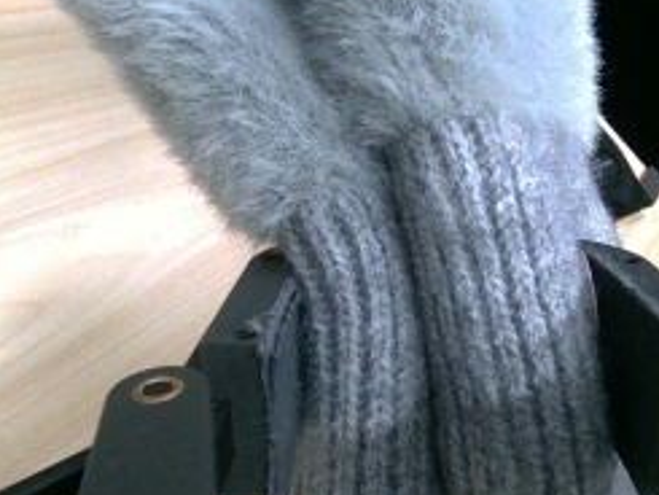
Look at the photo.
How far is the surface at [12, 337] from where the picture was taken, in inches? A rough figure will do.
Roughly 9 in from the viewpoint.
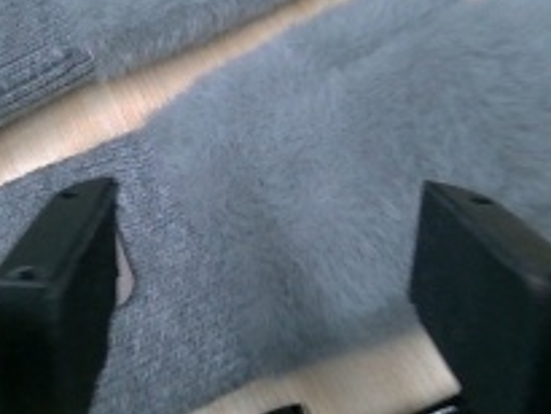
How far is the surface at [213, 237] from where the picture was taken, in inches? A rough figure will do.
Roughly 6 in from the viewpoint.
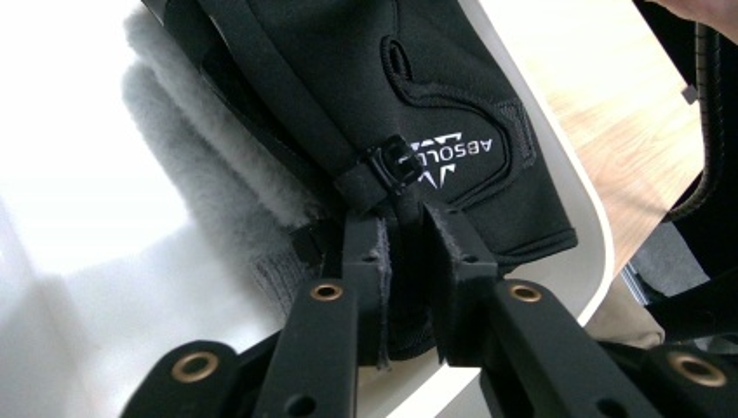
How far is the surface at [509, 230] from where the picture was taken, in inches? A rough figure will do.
Roughly 5 in from the viewpoint.
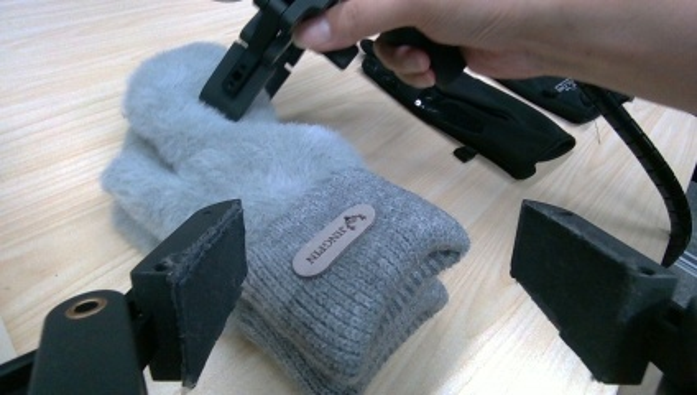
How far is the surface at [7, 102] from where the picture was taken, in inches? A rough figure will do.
Roughly 10 in from the viewpoint.
